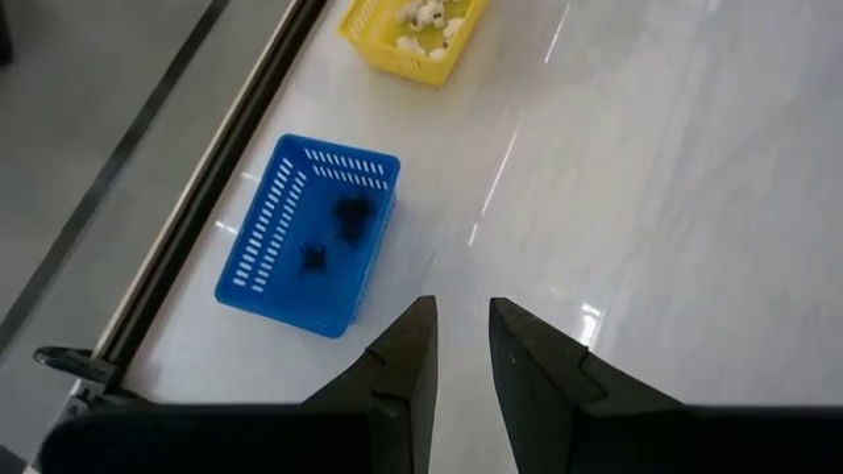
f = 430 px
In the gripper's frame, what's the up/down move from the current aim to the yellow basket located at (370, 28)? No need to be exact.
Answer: About 11 cm up.
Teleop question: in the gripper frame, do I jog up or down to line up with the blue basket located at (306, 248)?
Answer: The gripper should go down.
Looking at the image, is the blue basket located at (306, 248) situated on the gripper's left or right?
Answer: For the blue basket located at (306, 248), it's left.
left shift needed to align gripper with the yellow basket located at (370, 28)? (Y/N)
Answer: Y.
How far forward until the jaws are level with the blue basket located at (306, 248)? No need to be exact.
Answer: 27 cm from the fingertips.
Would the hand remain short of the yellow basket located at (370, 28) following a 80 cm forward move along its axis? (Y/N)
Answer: N.
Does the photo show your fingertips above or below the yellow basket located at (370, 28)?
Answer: The fingertips appear below the yellow basket located at (370, 28) in the photo.
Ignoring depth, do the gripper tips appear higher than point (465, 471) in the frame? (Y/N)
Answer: Y.
